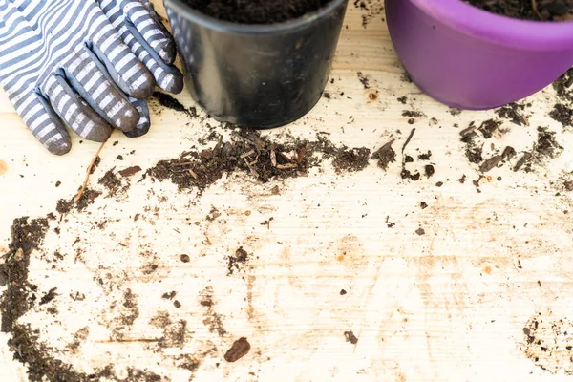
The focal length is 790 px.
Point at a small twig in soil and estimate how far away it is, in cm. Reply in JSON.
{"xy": [89, 173], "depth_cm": 61.9}
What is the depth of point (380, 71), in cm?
67.3
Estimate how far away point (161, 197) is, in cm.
61.4
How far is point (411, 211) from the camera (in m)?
0.62
